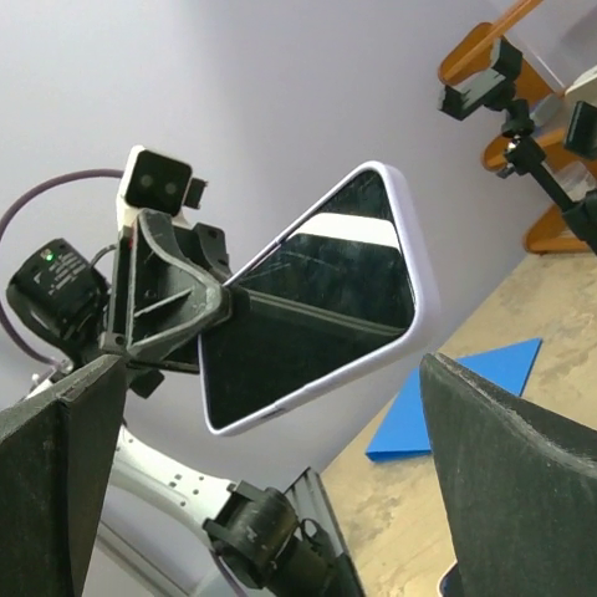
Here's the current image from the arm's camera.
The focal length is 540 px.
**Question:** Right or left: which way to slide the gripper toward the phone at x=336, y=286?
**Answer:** right

